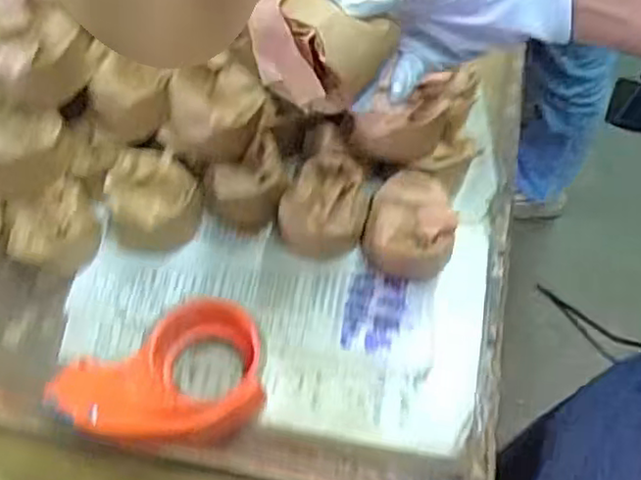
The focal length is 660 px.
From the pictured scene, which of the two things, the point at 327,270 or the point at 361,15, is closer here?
the point at 361,15

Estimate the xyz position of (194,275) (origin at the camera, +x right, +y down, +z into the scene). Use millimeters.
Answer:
(-108, 31, 561)

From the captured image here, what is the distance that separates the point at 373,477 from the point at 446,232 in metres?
0.193

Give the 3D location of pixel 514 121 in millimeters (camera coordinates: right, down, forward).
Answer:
(192, -117, 657)

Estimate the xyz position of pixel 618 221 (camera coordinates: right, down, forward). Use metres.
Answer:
(0.669, -0.041, 1.491)

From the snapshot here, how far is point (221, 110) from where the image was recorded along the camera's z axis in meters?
0.535

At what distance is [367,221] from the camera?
21.82 inches

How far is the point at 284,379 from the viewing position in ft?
1.679

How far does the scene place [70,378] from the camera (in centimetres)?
45.8

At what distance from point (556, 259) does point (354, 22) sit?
49.87 inches

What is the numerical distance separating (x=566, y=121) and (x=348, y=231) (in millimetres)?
894

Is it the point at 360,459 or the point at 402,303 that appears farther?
the point at 402,303

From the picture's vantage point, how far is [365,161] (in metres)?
0.571

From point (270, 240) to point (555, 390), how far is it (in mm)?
977

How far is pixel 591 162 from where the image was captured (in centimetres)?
147.2

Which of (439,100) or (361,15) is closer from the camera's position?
(361,15)

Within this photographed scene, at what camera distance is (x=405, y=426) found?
1.647 feet

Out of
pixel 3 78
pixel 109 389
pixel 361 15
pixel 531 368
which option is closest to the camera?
pixel 361 15

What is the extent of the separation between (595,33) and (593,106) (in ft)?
3.028

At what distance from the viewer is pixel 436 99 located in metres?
0.534

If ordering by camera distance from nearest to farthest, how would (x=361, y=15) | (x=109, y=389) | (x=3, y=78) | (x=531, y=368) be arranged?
(x=361, y=15)
(x=109, y=389)
(x=3, y=78)
(x=531, y=368)

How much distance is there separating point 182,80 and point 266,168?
0.330 ft

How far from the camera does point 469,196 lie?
23.15 inches
